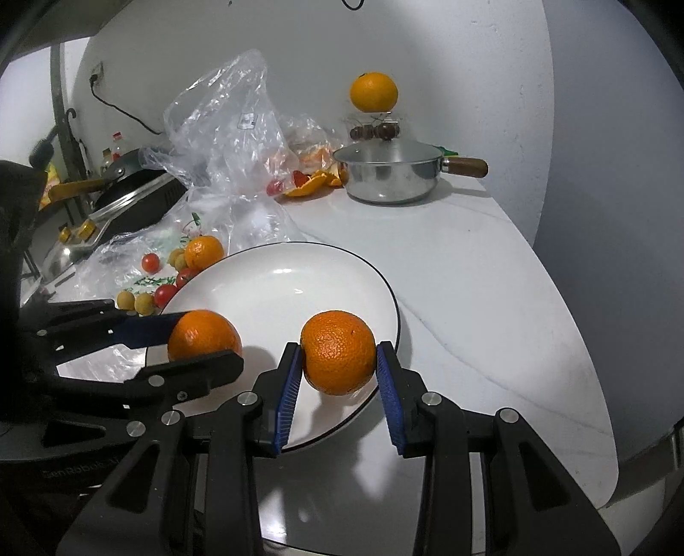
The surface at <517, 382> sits 0.132 m from the camera.
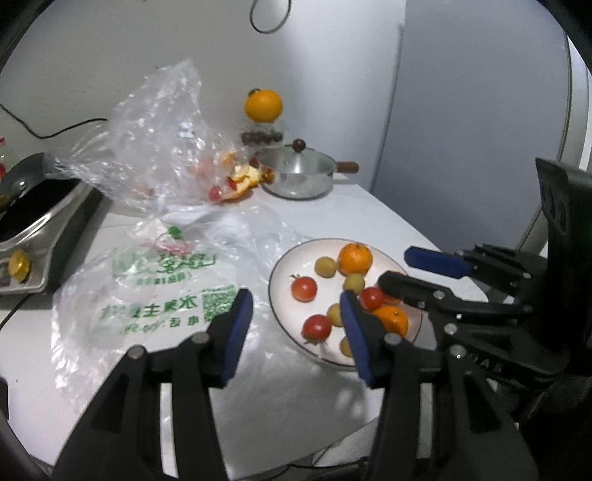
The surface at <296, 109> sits 0.630 m from the camera.
